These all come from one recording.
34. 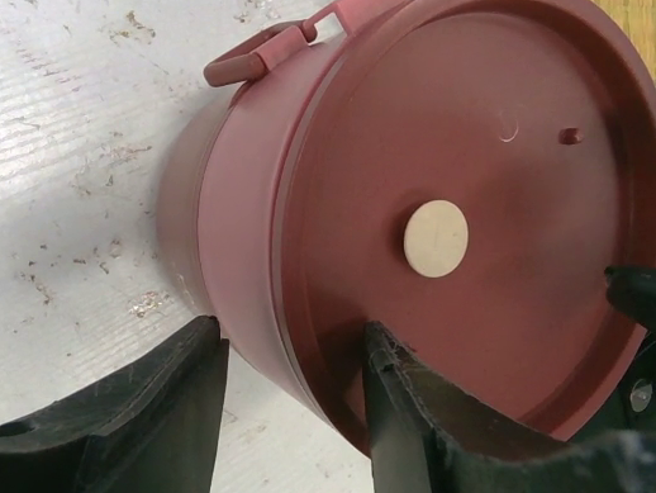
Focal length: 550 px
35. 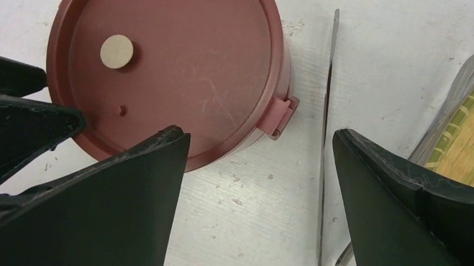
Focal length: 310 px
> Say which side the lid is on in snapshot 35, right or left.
left
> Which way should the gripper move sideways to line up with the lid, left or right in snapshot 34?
right
